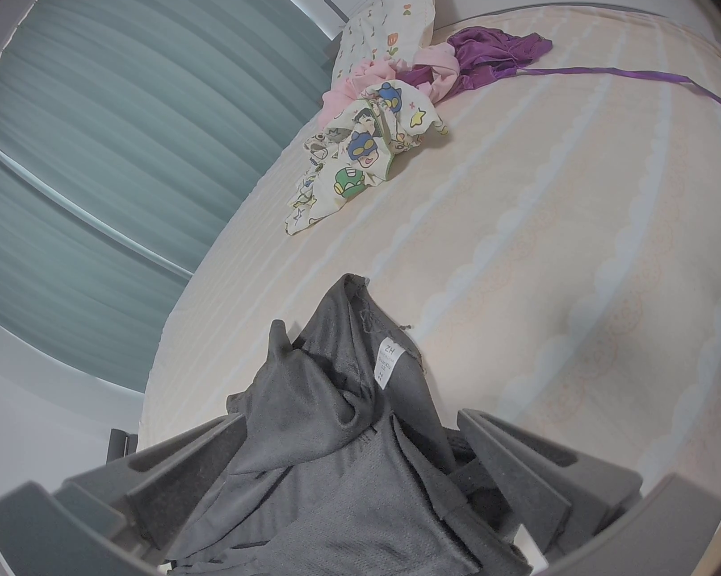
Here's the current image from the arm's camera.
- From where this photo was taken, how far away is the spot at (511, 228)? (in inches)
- Looks like 5.9 inches.
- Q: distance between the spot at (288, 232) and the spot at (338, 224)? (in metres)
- It's about 0.118 metres.
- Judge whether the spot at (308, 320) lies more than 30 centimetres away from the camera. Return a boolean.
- False
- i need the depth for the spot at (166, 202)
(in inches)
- It's roughly 43.9 inches from the lens.
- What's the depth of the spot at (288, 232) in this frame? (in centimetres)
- Roughly 37.2 centimetres from the viewpoint.
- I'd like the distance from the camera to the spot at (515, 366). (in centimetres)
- Around 11.1 centimetres.
